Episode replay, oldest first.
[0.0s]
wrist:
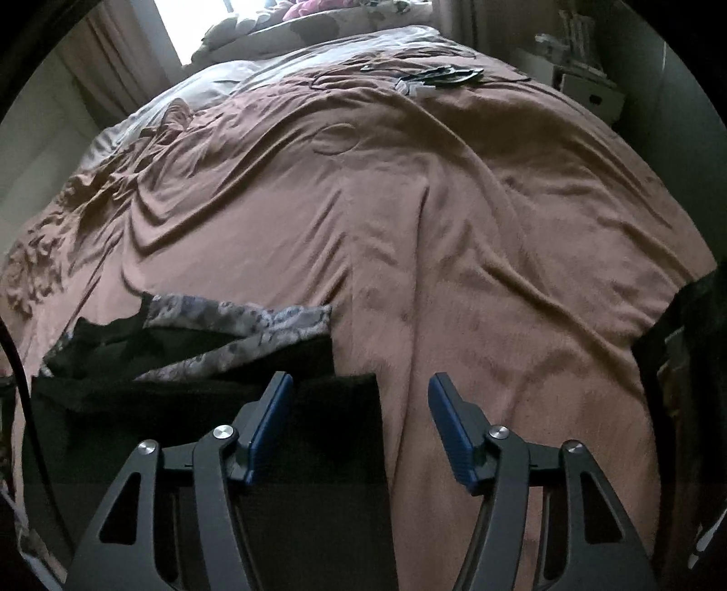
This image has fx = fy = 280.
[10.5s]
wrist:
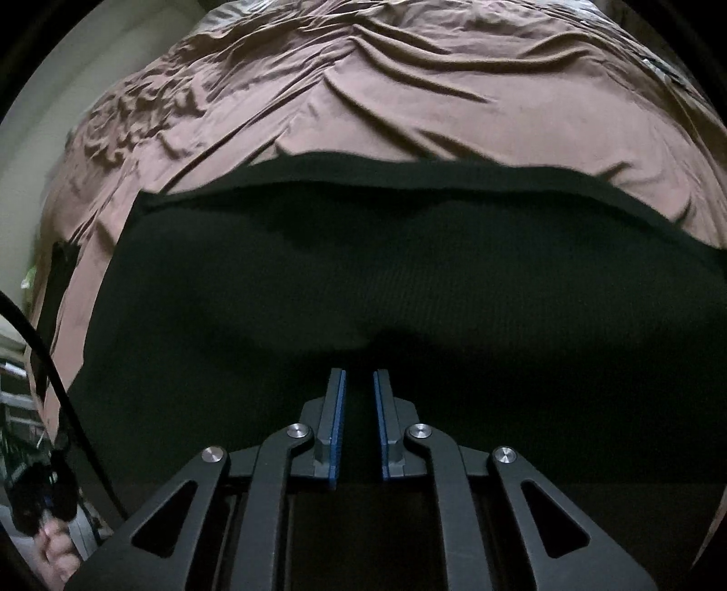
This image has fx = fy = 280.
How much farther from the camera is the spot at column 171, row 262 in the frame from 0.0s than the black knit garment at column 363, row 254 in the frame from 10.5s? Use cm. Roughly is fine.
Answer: 9
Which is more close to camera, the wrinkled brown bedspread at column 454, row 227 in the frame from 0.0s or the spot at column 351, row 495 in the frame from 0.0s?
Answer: spot at column 351, row 495 in the frame from 0.0s
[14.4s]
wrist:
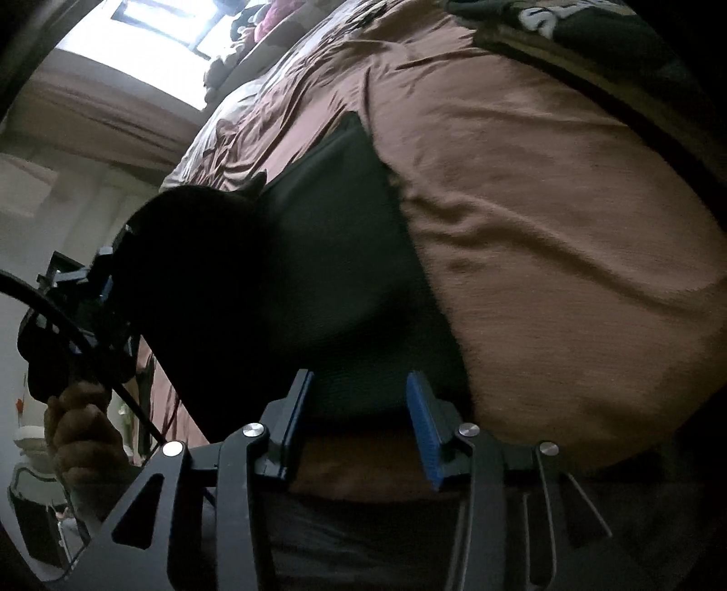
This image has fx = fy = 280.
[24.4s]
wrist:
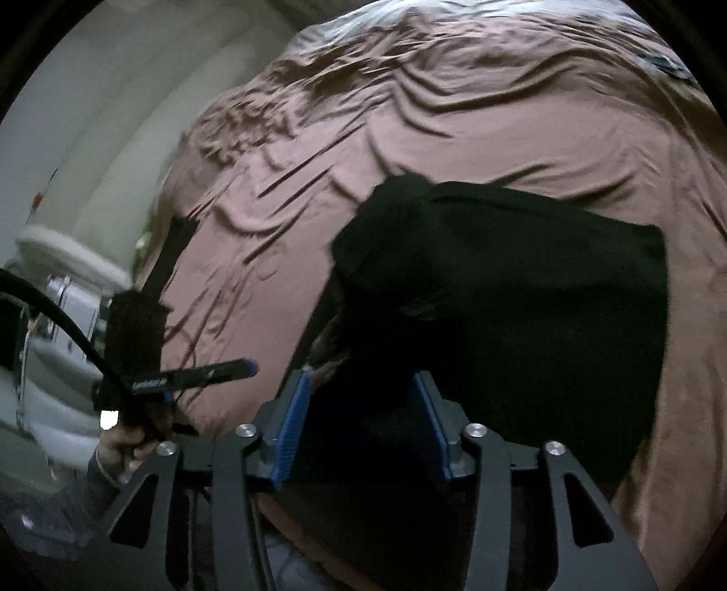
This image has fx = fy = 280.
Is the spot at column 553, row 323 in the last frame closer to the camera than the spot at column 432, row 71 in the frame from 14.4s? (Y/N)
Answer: Y.
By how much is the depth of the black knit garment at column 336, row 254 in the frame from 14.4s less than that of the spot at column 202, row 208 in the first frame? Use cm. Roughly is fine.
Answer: 3
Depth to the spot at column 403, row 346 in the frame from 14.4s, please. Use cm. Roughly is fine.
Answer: 17
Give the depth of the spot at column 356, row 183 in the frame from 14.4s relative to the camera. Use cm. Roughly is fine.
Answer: 23
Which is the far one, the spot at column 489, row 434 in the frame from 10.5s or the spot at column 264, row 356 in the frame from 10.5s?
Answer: spot at column 264, row 356 in the frame from 10.5s
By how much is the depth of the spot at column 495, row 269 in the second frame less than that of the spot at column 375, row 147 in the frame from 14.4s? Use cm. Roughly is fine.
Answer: 13
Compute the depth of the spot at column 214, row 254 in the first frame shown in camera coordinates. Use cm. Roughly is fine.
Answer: 22
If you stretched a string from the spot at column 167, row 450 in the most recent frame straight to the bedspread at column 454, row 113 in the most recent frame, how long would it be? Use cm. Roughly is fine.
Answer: 37
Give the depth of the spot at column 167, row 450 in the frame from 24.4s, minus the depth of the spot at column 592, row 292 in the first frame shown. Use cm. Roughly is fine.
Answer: -8
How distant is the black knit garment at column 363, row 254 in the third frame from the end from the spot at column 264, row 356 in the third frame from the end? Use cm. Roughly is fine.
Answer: 7
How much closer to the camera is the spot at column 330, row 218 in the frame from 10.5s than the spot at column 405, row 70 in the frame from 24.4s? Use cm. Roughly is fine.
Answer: 19
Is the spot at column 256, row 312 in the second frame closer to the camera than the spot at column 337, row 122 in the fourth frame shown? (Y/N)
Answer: Y.
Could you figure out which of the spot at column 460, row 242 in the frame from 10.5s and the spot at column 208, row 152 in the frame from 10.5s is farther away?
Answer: spot at column 208, row 152 in the frame from 10.5s
